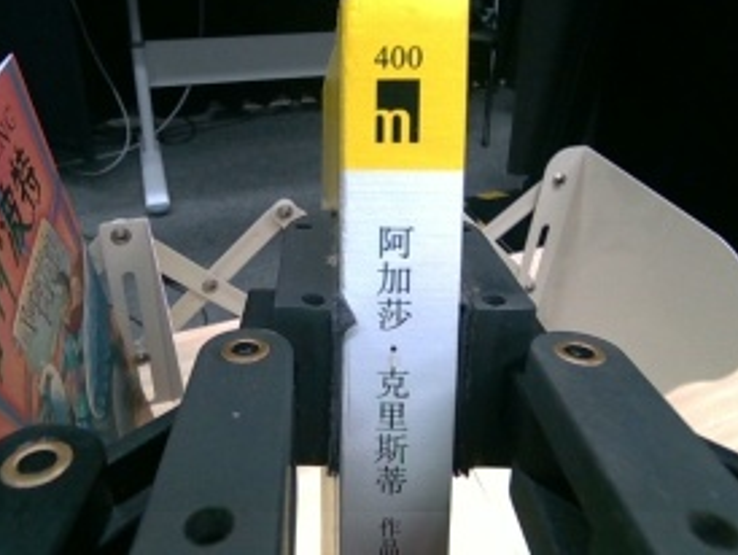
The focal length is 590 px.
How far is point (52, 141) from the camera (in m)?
1.738
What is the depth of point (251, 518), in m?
0.049
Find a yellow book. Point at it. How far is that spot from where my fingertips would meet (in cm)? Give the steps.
Where the fingertips would meet: at (380, 265), depth ≈ 11.2 cm
Yellow book: at (397, 74), depth ≈ 7.3 cm
Forward = object depth − fingertip depth = 7.3 − 11.2 = -3.9 cm
Right of the fingertips ≈ -0.2 cm
Down from the fingertips ≈ -2.6 cm
Straight-line distance = √(forward² + right² + down²) = √((-3.9)² + (-0.2)² + (-2.6)²) = 4.7 cm
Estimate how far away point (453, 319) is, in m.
0.079
